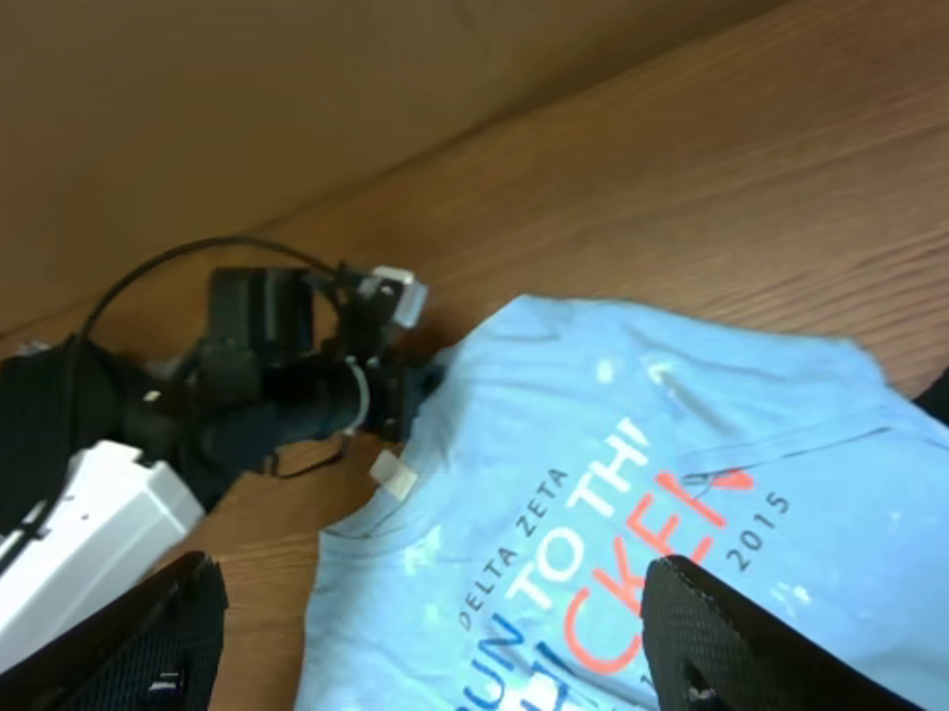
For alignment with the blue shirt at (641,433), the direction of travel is right.
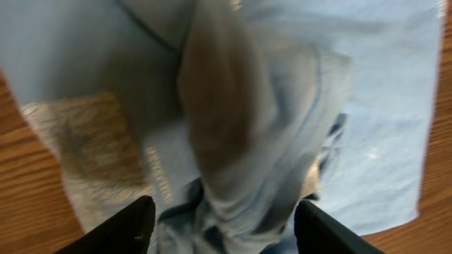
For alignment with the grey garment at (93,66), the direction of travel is left.
